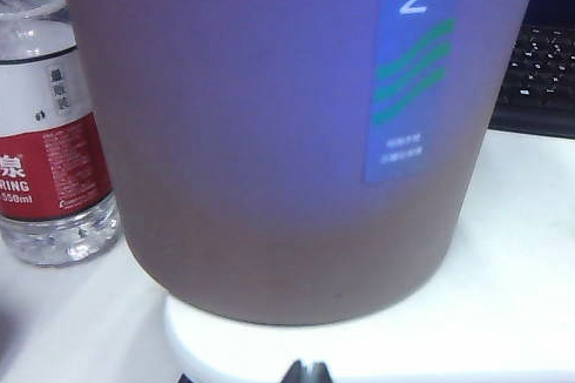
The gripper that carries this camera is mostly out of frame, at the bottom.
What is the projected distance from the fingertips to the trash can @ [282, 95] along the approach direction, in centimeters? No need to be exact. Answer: 8
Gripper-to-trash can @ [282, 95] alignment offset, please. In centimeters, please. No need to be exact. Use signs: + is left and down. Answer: [1, -2]
